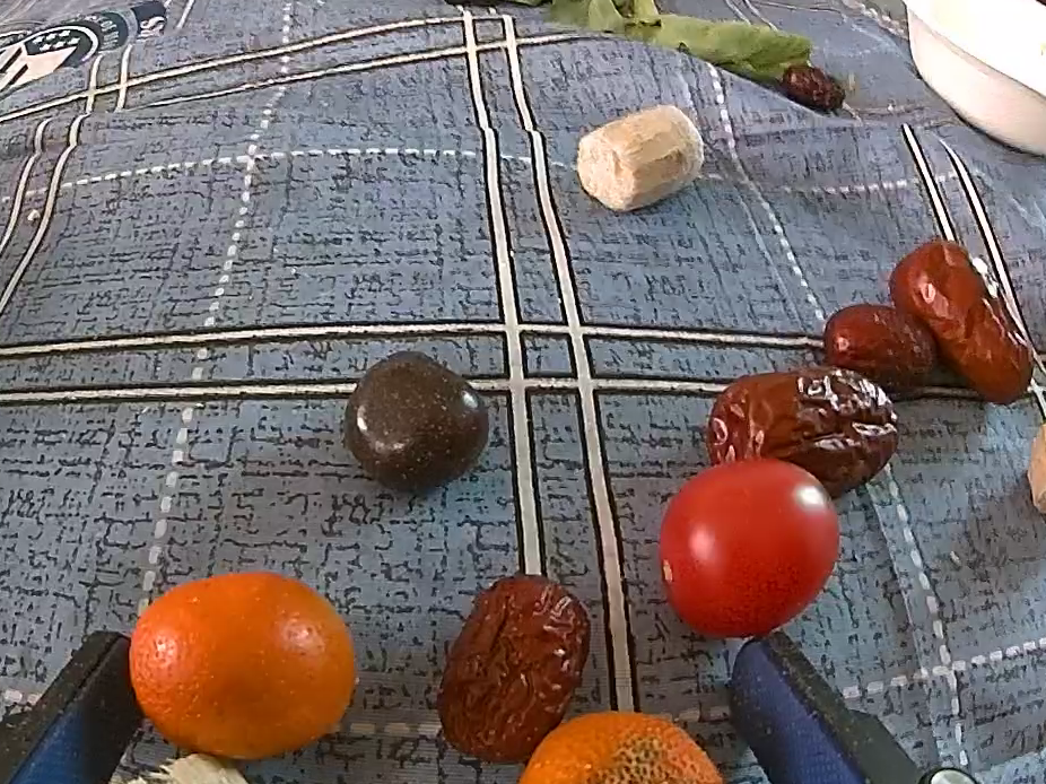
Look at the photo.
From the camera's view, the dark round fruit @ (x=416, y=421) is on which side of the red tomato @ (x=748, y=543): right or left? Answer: Left
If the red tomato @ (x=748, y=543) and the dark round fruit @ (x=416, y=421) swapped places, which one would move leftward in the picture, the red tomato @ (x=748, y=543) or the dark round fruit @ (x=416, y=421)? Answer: The red tomato
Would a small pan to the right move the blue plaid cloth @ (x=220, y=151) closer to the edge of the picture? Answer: Yes
